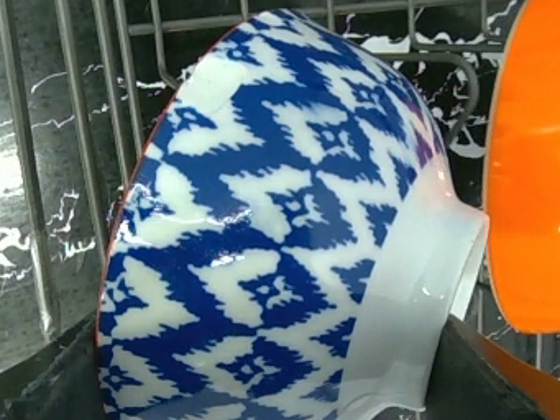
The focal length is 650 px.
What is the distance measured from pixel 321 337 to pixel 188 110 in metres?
0.046

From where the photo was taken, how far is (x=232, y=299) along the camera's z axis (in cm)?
10.8

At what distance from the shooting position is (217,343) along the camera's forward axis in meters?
0.111

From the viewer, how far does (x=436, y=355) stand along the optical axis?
126mm

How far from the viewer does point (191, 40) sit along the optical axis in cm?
23.9

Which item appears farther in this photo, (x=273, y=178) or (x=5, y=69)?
(x=5, y=69)

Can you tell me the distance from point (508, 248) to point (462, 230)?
0.187 ft

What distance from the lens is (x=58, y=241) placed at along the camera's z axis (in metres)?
0.243

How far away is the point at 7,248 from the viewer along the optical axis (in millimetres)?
239

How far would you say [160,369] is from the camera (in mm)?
114

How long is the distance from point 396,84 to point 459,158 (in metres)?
0.150

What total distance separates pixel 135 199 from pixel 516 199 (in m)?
0.111

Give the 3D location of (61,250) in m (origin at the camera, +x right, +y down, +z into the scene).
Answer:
(-0.083, 0.015, 0.244)

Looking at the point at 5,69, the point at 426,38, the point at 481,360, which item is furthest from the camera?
the point at 426,38

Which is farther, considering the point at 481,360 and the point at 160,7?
the point at 160,7

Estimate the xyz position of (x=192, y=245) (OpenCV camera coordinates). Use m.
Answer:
(-0.014, 0.006, 0.107)

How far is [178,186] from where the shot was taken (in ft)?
0.354

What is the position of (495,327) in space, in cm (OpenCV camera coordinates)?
(10.3, 5.6, 30.6)

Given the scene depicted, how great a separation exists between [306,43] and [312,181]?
0.104ft

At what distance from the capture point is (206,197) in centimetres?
10.8

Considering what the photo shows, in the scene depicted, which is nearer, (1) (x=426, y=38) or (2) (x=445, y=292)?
(2) (x=445, y=292)

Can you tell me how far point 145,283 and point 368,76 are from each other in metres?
0.061

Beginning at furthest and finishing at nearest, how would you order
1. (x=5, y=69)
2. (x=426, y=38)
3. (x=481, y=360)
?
(x=426, y=38)
(x=5, y=69)
(x=481, y=360)
